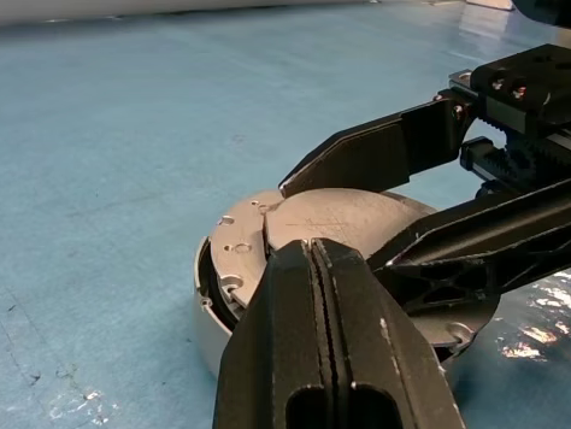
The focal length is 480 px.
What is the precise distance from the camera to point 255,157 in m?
0.287

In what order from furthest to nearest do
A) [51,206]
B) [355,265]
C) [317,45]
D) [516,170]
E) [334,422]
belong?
[317,45] → [51,206] → [516,170] → [355,265] → [334,422]

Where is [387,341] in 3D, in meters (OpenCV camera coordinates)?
(0.014, 0.018, 0.069)

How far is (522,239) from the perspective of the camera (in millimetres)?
113

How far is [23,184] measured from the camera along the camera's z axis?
0.228 m

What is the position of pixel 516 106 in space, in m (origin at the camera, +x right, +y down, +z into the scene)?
(0.068, -0.032, 0.140)

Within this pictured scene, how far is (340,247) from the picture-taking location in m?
0.091

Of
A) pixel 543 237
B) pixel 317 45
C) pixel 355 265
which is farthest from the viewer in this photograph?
pixel 317 45

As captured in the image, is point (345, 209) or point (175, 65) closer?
point (345, 209)

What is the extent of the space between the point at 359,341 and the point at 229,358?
0.019m

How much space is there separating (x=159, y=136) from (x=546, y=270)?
9.26 inches

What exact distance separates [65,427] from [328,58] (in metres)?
0.430

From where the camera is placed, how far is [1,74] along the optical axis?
35.0 cm

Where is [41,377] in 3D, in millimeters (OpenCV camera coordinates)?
(-74, 50, 144)

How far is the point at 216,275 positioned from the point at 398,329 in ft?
0.264

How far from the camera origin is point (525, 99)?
0.136 meters

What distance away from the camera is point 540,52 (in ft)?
0.501

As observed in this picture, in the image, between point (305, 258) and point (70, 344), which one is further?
point (70, 344)

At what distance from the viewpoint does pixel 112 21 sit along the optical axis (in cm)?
52.7

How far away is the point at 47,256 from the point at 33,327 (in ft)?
0.126

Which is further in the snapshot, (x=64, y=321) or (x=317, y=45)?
(x=317, y=45)

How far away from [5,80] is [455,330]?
35.6 cm

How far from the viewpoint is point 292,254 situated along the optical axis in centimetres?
8.9
